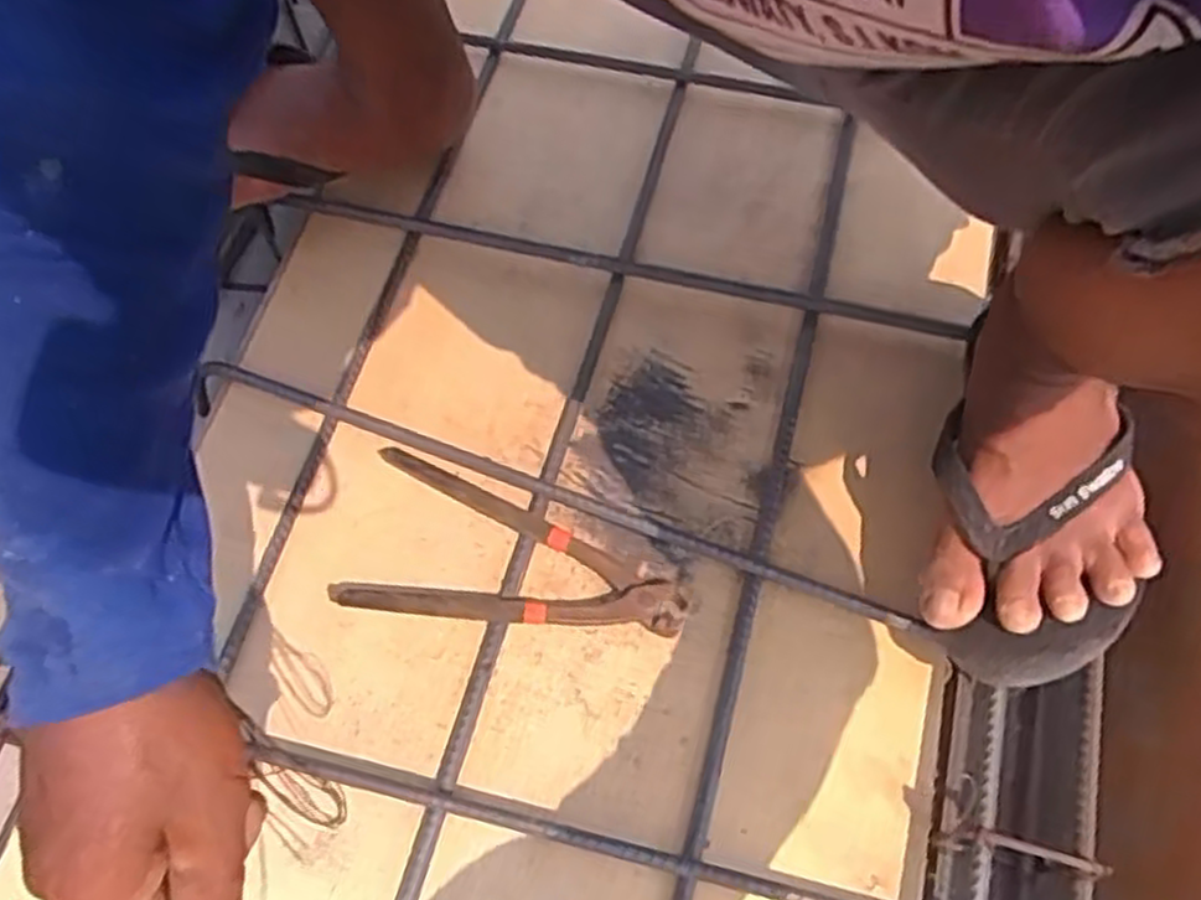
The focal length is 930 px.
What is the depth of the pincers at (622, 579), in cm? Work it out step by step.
Edges: (395, 468), (675, 577)
Real size ~ 19.2 cm
Size in the image = sqrt((675 - 395)**2 + (577 - 468)**2) = 300 px
Depth = focal length * real size / size in the image = 930 * 19.2 / 300 = 59.5 cm
